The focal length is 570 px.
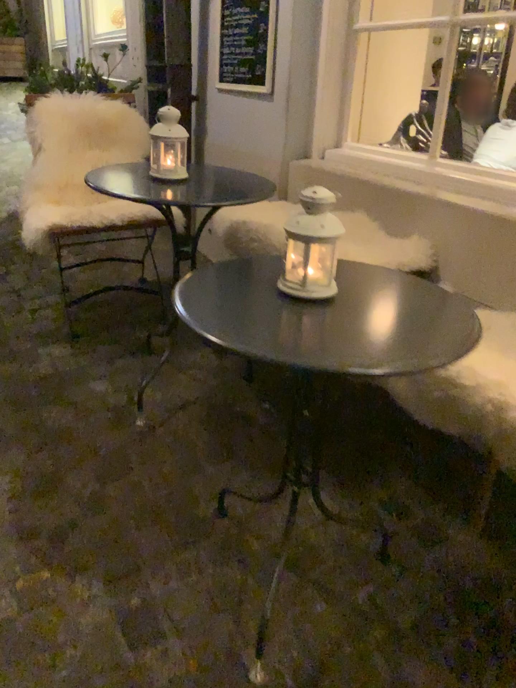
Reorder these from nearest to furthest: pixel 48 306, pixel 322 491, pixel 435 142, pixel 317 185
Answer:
pixel 322 491
pixel 435 142
pixel 317 185
pixel 48 306

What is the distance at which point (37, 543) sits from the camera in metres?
1.48

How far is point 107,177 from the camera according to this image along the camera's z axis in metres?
1.70

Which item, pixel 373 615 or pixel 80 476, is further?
pixel 80 476

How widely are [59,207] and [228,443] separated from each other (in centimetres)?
120

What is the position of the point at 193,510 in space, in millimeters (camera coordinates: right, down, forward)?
(-176, 484, 1586)

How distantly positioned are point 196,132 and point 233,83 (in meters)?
0.33

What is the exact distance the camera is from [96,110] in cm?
241

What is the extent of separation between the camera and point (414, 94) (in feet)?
8.60

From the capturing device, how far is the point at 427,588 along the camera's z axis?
1.42m

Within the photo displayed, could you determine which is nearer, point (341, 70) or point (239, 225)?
point (239, 225)

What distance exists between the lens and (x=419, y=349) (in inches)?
36.6

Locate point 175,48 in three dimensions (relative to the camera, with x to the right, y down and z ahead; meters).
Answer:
(-0.42, -1.46, 2.89)

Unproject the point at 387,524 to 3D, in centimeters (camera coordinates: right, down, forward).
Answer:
(36, 52, 158)

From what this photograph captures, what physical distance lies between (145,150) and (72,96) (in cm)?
36

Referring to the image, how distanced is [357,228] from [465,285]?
456 millimetres

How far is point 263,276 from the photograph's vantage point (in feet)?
4.01

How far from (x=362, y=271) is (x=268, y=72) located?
1.48 meters

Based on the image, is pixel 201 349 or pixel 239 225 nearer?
pixel 239 225

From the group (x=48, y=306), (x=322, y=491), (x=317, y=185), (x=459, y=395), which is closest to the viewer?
(x=459, y=395)

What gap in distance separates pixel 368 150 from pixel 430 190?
53cm

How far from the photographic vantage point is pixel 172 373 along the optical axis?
2203 mm

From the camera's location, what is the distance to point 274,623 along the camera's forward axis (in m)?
1.33
